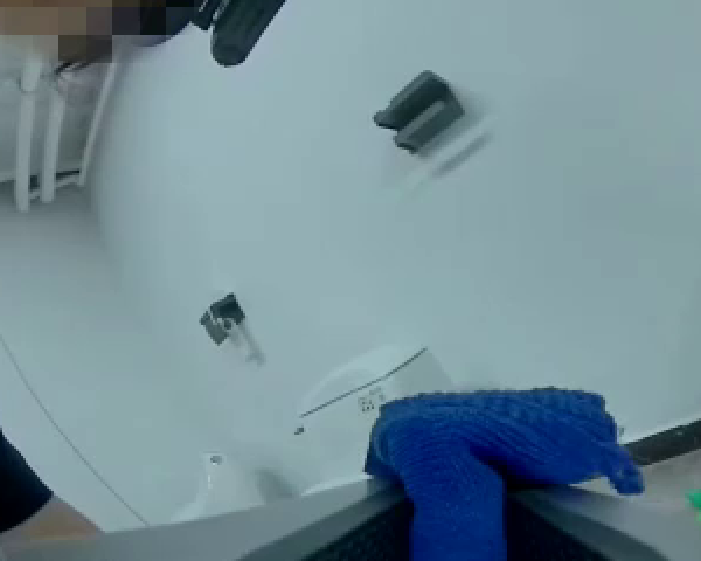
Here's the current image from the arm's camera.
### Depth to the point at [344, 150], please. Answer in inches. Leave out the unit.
39.0

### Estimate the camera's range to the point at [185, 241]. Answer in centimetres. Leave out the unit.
166.8

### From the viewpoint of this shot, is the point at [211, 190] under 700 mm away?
No.

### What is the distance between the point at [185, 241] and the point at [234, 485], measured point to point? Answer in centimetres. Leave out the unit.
111.6

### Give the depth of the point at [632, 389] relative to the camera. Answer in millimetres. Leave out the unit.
643

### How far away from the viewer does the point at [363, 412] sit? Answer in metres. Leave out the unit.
0.773

